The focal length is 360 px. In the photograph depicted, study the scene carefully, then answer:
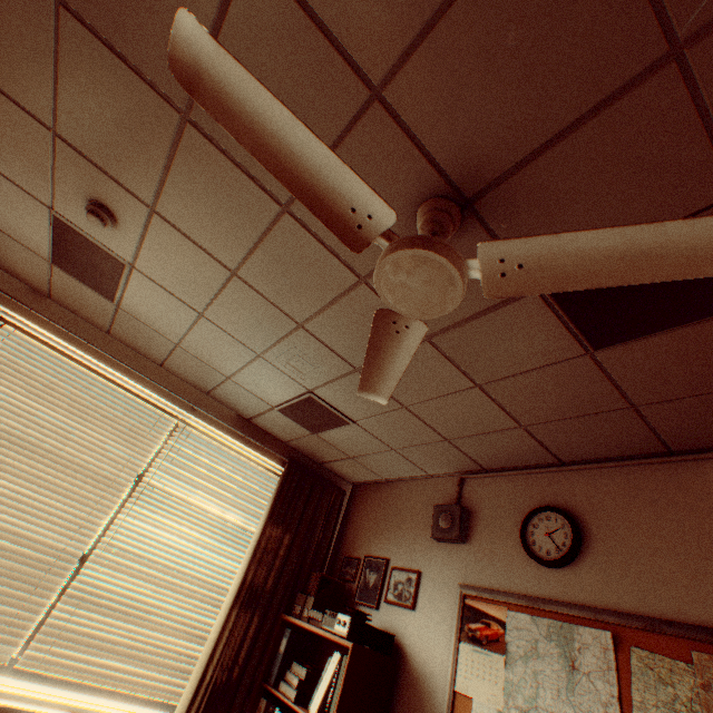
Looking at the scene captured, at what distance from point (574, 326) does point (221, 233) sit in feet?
6.40

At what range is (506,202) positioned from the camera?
4.70 ft

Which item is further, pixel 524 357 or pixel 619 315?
pixel 524 357

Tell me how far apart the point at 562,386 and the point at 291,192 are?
1874mm

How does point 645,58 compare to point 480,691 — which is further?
point 480,691

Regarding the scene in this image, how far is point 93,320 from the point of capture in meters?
3.35

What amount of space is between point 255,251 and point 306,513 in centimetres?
310

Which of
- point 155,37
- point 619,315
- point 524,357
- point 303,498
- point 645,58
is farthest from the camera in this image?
point 303,498

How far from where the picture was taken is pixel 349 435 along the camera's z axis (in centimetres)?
359

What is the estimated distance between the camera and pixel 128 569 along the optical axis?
316 cm

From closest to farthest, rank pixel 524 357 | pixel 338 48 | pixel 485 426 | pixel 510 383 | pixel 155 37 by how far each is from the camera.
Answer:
pixel 338 48, pixel 155 37, pixel 524 357, pixel 510 383, pixel 485 426

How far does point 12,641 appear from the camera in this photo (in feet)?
8.60

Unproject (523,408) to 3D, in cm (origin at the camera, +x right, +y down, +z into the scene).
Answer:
(113, 35, 241)

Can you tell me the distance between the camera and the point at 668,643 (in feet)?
6.05

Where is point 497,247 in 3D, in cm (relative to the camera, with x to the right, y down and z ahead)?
(45, -35, 114)

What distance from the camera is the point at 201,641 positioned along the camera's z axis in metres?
3.32

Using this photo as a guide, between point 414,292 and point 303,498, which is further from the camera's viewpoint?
point 303,498

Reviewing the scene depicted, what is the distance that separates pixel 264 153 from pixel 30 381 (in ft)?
11.1

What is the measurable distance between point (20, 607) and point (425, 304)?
3.75 metres

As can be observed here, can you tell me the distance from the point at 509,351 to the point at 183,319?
2.42 metres

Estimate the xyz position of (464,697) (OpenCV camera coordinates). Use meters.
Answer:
(0.71, 2.27, 2.37)

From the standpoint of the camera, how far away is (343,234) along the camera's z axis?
128 cm

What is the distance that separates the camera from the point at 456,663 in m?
2.52
